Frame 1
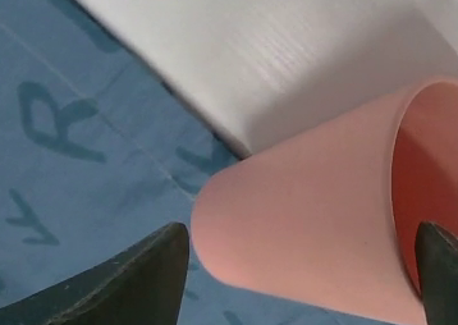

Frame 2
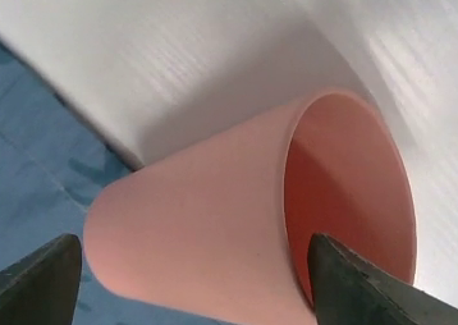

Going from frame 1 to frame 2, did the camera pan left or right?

Right.

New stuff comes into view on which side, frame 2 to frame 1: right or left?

Left.

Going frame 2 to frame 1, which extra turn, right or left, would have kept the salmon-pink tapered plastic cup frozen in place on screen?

Right.

